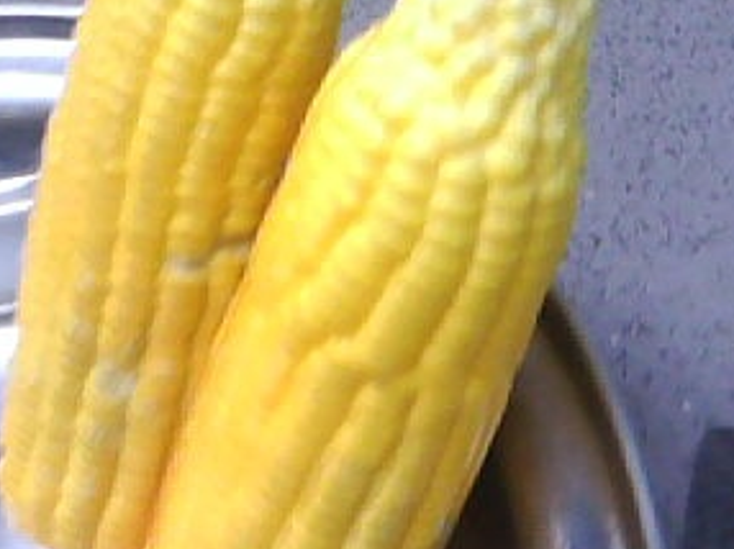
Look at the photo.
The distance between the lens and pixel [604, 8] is 0.43 m.
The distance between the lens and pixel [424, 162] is 0.16 m.
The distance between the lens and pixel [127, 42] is 0.19 m.
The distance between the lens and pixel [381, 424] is 0.18 m.
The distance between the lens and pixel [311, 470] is 0.19 m.
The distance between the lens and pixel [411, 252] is 0.17 m.
